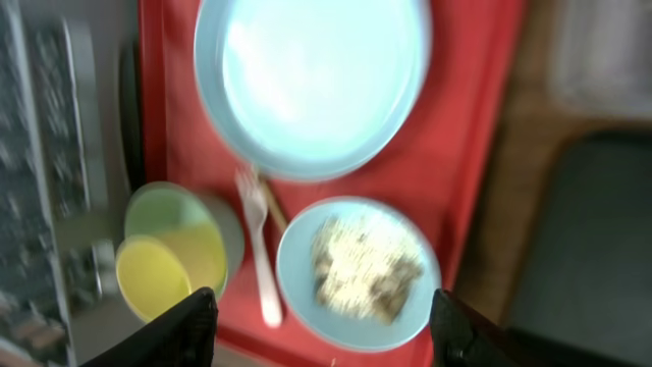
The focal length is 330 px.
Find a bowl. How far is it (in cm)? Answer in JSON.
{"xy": [359, 334], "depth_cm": 27.1}
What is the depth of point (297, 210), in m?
0.295
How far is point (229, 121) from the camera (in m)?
0.284
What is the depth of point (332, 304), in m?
0.287
